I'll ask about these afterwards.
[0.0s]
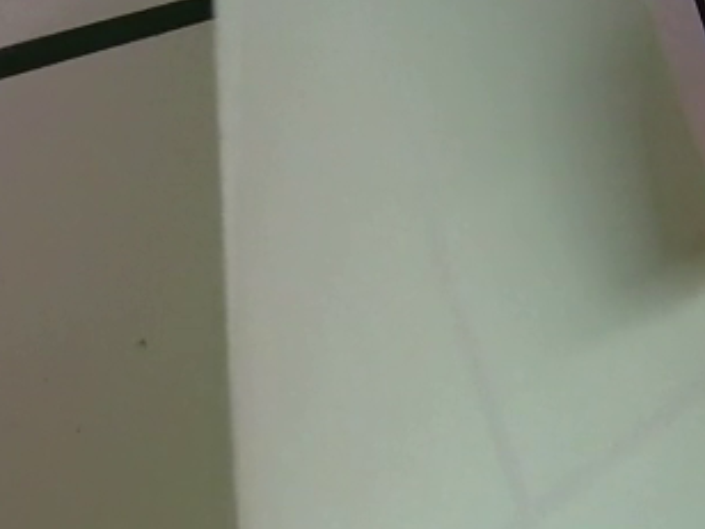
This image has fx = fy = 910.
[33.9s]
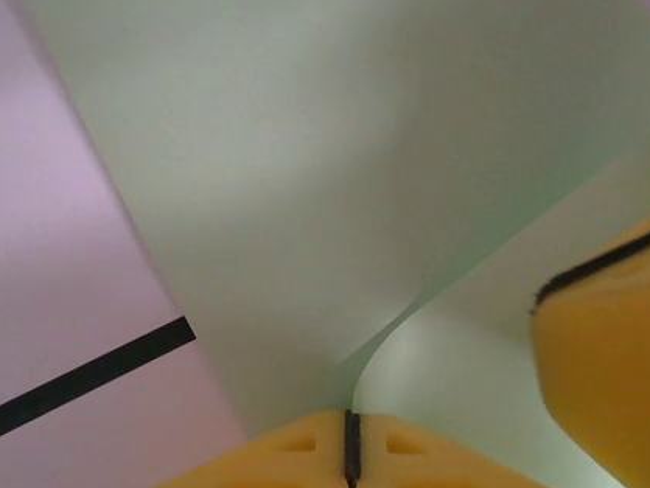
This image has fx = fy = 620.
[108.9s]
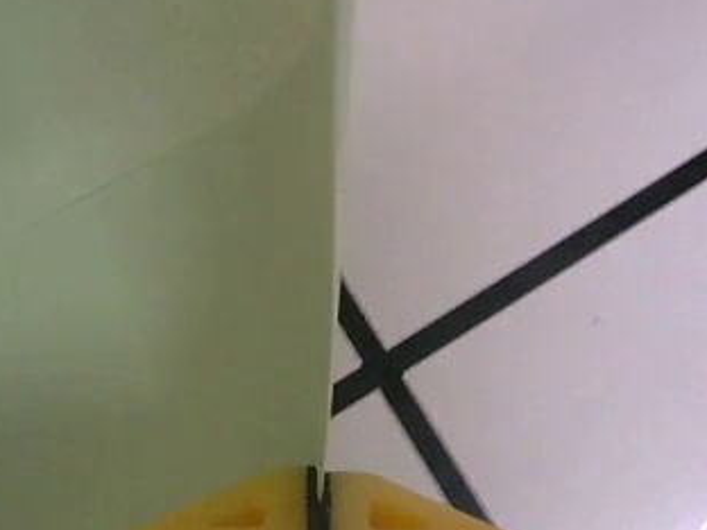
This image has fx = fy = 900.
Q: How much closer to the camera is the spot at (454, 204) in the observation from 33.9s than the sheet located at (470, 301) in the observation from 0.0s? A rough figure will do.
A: 6 cm
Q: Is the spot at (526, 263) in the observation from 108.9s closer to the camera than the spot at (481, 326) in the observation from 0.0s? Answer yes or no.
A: yes
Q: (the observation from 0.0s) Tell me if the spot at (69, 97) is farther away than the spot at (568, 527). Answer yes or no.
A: no
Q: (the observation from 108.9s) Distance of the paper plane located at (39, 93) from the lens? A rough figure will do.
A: 12 cm
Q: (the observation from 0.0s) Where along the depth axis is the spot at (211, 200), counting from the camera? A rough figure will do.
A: 13 cm
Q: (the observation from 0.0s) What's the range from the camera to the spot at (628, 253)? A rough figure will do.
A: 19 cm
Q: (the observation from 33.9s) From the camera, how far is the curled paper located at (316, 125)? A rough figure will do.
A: 10 cm
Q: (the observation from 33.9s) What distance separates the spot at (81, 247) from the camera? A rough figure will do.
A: 9 cm
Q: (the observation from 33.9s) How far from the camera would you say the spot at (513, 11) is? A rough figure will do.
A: 11 cm
